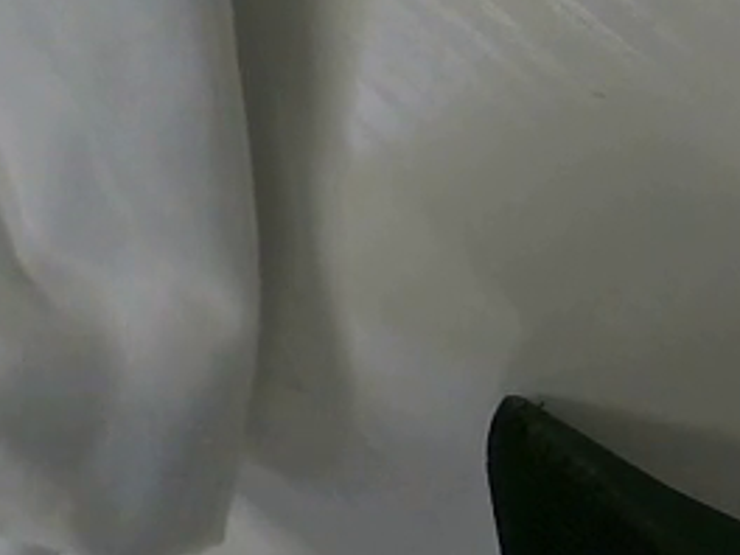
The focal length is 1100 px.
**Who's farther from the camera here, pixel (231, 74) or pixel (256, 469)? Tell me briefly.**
Pixel (256, 469) is the more distant one.

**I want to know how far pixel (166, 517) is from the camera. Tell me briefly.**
I'd say 172 millimeters.

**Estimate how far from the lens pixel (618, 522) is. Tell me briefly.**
It's 104 millimeters away.

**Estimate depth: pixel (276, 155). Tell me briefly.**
156 millimeters.

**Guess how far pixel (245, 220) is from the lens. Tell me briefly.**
The depth is 158 millimeters.

